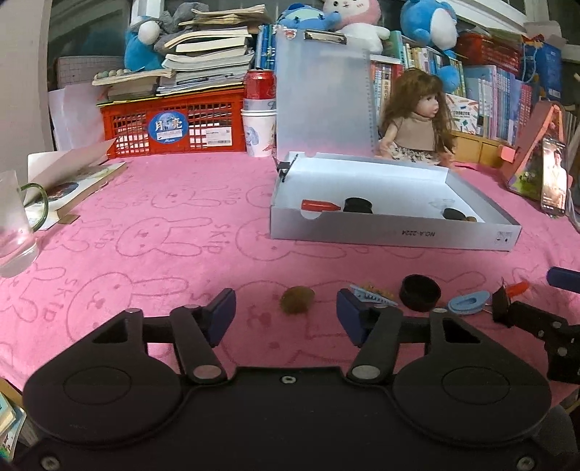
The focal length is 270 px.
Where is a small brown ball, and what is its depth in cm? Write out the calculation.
Position in the image: (297, 300)
Edge pixels: (279, 300), (313, 300)
Apparent size = 313 − 279 = 34 px
Actual size ≈ 2.4 cm
Depth = focal length × actual size / apparent size = 270 × 2.4 / 34 = 19.1 cm
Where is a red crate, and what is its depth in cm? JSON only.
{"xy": [174, 125], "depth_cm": 56.5}
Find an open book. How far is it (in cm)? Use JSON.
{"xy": [73, 181], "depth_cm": 38.5}
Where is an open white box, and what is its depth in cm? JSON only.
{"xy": [395, 232], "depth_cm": 25.1}
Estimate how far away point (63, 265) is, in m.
0.21
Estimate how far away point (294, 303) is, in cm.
18.2
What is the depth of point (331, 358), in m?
0.15
